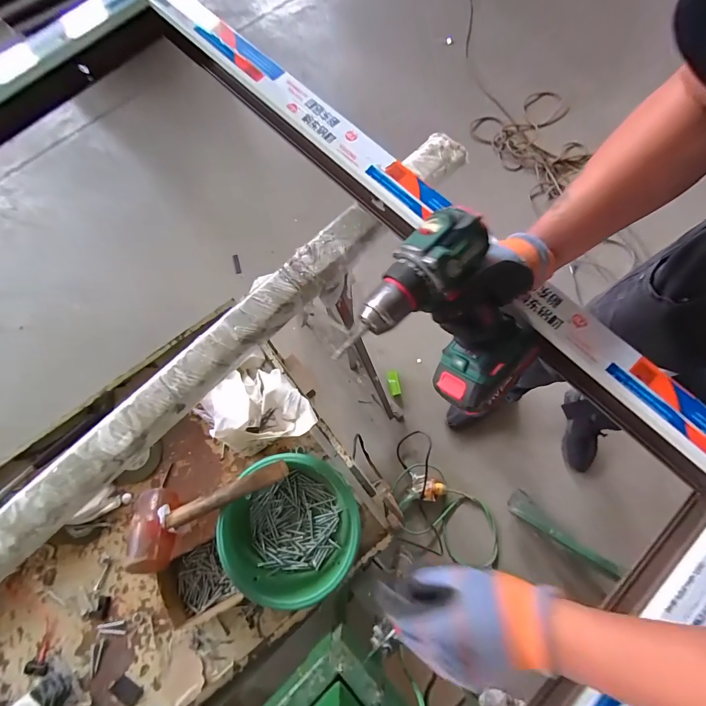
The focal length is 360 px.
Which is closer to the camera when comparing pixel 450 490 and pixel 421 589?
pixel 421 589

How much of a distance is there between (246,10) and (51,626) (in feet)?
8.207

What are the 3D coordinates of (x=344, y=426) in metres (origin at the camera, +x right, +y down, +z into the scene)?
(-0.030, 0.252, 1.227)

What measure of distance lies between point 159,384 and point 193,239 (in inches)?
62.65

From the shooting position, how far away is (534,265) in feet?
1.173

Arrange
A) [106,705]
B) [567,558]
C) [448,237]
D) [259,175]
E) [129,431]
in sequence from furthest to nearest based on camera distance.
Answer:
[259,175]
[567,558]
[106,705]
[129,431]
[448,237]

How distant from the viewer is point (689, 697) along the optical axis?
233 millimetres

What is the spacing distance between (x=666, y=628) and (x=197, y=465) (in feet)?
2.187

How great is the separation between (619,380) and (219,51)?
71.9 cm

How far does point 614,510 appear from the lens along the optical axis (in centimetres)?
114.0

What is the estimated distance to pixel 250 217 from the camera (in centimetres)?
181.1

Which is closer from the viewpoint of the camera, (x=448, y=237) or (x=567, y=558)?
(x=448, y=237)

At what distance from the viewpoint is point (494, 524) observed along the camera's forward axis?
117.5cm

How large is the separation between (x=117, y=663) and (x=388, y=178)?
0.880 meters

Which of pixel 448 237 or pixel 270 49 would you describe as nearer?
pixel 448 237

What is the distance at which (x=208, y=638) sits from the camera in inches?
23.96

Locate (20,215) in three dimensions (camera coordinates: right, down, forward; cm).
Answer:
(-146.3, -60.4, 158.1)

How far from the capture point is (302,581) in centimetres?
59.5

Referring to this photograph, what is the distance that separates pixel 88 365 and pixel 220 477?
1192 millimetres

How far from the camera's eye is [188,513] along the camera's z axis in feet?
1.886

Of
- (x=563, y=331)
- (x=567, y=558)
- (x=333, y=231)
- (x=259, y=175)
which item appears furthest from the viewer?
(x=259, y=175)

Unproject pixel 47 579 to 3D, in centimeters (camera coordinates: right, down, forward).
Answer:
(-54.0, 40.1, 63.4)

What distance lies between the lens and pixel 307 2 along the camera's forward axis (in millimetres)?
1846
